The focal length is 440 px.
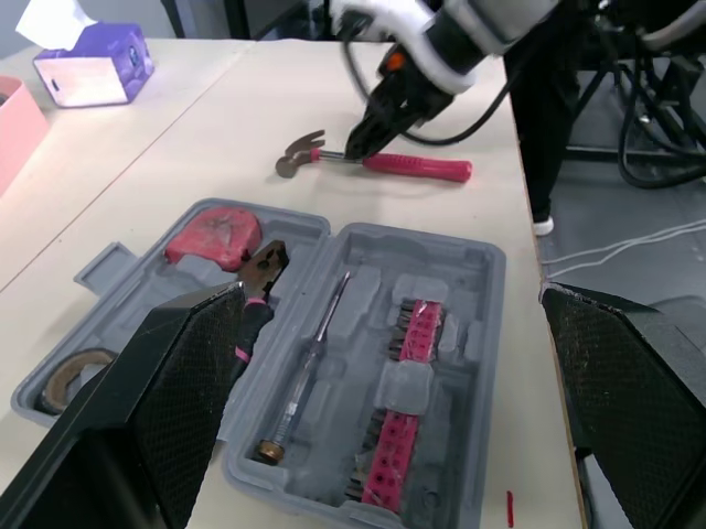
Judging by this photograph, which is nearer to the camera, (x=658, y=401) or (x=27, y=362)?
(x=658, y=401)

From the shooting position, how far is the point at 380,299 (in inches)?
11.14

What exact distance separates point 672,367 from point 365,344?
0.667 feet

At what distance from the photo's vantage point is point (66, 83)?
51.8 centimetres

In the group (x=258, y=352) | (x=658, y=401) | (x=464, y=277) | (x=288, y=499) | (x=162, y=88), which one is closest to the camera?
(x=658, y=401)

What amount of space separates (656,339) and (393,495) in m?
0.16

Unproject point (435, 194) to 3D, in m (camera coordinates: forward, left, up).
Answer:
(0.387, -0.073, 0.061)

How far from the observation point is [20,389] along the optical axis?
23.2 cm

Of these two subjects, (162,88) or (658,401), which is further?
(162,88)

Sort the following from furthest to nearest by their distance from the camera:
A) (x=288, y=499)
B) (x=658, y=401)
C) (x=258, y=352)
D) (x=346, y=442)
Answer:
(x=258, y=352) > (x=346, y=442) > (x=288, y=499) > (x=658, y=401)

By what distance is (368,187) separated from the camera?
0.40 metres

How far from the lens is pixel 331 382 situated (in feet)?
0.80

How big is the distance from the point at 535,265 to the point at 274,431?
21.9 centimetres

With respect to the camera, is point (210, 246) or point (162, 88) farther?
point (162, 88)

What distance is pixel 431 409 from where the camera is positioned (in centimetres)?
23.0

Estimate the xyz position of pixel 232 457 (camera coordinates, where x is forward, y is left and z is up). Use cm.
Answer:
(20.4, 5.7, -9.2)

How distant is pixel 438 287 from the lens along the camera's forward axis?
0.28 metres

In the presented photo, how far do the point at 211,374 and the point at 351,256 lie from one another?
0.783 feet

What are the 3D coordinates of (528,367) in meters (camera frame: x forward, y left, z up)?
(0.258, -0.105, -0.062)

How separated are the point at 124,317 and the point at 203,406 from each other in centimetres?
23.8

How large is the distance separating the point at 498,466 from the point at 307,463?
3.74 inches

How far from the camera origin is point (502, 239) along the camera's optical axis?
1.122 feet

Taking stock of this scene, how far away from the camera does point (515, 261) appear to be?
32.4 centimetres
